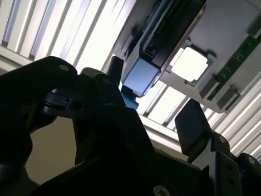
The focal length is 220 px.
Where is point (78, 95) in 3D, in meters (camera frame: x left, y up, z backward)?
(0.023, 0.001, -0.099)

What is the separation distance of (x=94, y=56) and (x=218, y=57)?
18.3 cm

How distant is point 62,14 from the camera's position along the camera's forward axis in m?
0.31

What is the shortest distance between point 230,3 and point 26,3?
272 mm

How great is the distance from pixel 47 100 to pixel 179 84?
0.27 meters

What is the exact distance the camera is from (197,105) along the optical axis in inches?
5.78

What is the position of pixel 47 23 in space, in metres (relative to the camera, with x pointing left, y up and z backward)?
(0.115, 0.105, -0.313)

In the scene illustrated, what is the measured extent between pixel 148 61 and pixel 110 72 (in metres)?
0.05

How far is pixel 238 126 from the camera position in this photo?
0.38 meters

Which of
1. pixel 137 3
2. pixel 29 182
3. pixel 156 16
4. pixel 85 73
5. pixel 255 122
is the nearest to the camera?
pixel 29 182

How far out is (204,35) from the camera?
0.982ft

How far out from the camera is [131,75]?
0.17 metres

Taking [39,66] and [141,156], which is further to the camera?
[39,66]

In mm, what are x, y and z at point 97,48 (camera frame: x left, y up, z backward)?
(49, 72, -326)

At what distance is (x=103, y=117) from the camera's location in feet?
0.30

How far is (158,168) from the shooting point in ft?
0.24

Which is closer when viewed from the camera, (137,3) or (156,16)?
(156,16)

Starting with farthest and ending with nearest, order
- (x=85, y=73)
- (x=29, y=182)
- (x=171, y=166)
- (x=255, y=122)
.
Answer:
(x=255, y=122), (x=85, y=73), (x=171, y=166), (x=29, y=182)

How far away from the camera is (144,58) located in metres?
0.17

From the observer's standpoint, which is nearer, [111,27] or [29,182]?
[29,182]

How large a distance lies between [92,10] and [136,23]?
63 millimetres

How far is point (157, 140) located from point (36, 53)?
0.25 metres

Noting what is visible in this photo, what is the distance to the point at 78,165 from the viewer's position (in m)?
0.07
